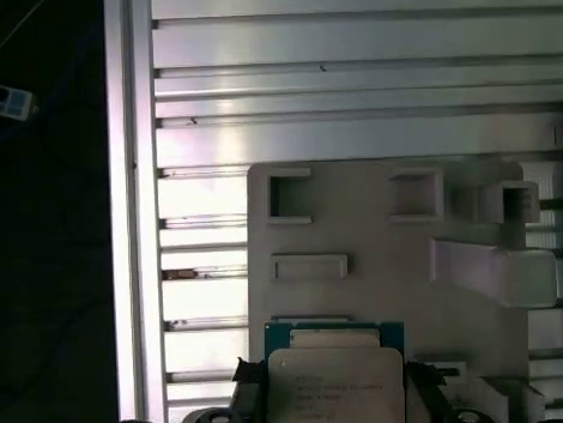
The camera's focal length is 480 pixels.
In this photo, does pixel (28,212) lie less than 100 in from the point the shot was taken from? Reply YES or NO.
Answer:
YES
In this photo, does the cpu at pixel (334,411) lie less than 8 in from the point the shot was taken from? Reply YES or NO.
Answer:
YES
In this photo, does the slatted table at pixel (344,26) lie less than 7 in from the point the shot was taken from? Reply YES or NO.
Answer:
NO
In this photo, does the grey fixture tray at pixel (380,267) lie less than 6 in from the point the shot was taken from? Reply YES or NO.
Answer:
NO
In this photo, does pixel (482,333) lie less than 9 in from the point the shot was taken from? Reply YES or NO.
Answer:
NO
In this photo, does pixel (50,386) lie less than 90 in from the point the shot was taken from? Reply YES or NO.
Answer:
YES
